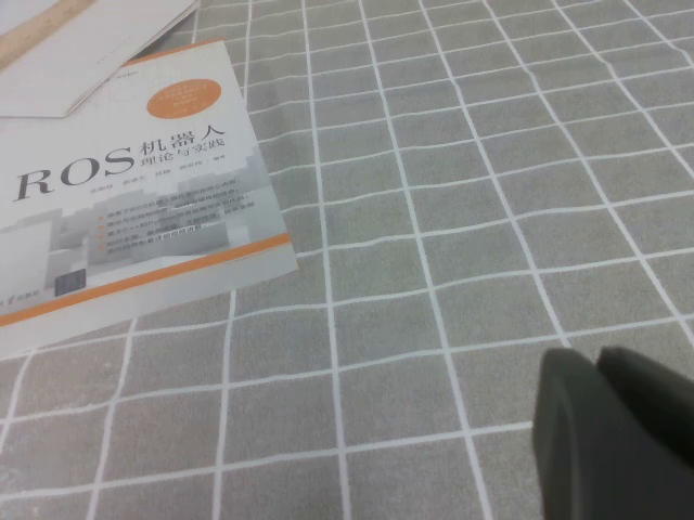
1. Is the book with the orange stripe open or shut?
It is shut, lying flat with its cover facing up.
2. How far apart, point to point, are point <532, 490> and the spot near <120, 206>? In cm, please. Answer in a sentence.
The spot near <120, 206> lies at a distance from point <532, 490> of about 24.1 cm.
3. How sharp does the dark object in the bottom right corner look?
Blurry and out of focus.
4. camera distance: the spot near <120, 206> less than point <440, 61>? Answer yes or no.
yes
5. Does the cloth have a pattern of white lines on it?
Yes, a white grid.
